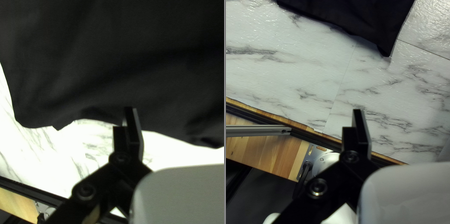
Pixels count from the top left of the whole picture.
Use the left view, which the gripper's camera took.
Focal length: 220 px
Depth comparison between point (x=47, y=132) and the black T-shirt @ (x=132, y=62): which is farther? Point (x=47, y=132) is deeper.
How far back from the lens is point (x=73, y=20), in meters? 0.219 meters.
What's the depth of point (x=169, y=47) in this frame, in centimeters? The depth is 18.9 centimeters.
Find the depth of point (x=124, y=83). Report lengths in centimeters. Maybe 22.1 centimeters.
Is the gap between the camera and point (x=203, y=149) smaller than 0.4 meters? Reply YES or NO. YES
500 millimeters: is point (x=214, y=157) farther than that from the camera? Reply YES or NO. NO
